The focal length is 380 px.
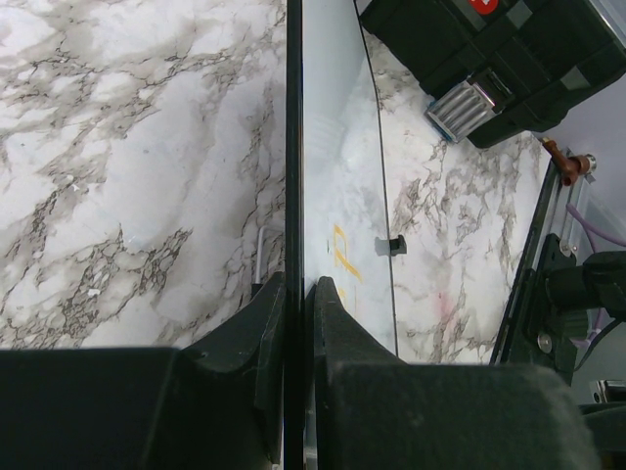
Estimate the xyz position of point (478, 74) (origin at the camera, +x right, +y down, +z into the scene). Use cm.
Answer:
(20.6, -20.8, 48.0)

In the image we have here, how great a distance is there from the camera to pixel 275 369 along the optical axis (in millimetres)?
98

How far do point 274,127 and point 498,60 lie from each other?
287 mm

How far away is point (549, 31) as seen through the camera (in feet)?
1.410

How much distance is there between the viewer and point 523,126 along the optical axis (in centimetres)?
50.6

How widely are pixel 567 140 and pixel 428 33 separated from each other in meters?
0.404

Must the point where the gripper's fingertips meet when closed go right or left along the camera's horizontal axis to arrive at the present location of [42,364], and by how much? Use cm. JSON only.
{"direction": "left", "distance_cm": 1.8}

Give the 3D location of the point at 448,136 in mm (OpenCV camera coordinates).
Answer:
(193, -150, 555)

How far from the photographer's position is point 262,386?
0.255 feet

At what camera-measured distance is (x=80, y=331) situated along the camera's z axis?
280mm

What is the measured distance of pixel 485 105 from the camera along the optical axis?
50.2 centimetres

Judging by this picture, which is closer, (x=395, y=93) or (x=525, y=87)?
(x=525, y=87)

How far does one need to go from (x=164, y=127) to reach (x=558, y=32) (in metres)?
0.441

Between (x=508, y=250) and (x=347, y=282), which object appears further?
(x=508, y=250)

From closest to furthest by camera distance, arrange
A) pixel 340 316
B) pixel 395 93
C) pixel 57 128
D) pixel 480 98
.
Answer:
pixel 340 316, pixel 57 128, pixel 480 98, pixel 395 93

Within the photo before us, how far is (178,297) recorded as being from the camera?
0.321 m

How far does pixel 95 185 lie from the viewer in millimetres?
312

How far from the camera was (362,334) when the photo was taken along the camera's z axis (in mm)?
91

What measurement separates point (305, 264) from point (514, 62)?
46.3cm

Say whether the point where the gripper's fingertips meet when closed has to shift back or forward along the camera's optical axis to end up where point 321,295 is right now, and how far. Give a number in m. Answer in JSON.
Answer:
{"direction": "back", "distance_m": 0.027}

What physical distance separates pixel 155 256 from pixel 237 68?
225 millimetres

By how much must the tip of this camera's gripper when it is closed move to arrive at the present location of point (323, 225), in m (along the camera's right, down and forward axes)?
(0.010, -0.025, 0.013)

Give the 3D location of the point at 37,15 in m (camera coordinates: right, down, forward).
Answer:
(-0.238, -0.192, 0.325)

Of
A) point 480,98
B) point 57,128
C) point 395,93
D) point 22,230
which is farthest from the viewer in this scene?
point 395,93

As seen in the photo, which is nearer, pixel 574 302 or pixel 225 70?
pixel 225 70

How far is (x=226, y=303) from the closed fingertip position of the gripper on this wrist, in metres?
0.206

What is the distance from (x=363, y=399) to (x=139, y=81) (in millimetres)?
395
